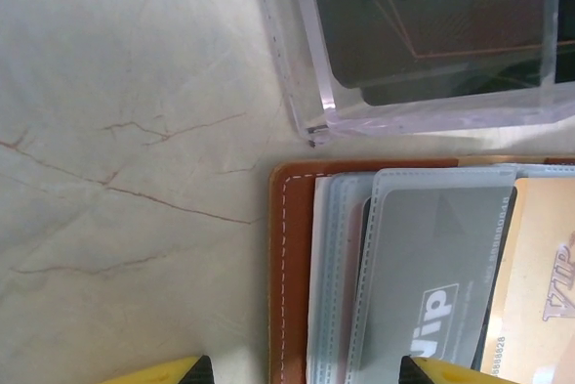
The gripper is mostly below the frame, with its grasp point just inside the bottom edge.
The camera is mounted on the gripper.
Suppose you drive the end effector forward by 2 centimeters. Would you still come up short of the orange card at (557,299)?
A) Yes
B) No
A
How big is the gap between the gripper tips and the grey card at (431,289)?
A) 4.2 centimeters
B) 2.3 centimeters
A
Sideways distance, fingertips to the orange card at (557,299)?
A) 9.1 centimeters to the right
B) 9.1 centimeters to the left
A
